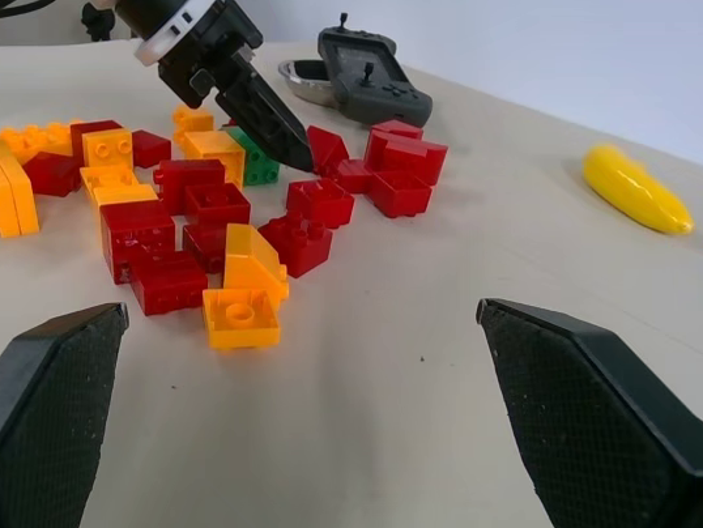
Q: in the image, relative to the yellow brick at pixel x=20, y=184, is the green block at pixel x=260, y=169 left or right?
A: Right
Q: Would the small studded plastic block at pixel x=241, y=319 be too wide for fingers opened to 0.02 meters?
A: Yes
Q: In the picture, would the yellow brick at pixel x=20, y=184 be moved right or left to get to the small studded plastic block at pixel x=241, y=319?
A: Right
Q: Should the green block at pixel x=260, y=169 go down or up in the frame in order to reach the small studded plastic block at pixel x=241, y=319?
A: Down
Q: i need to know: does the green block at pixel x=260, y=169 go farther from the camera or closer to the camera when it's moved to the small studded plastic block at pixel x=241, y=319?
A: Closer
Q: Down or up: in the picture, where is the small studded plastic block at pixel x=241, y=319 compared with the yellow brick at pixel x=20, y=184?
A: Down
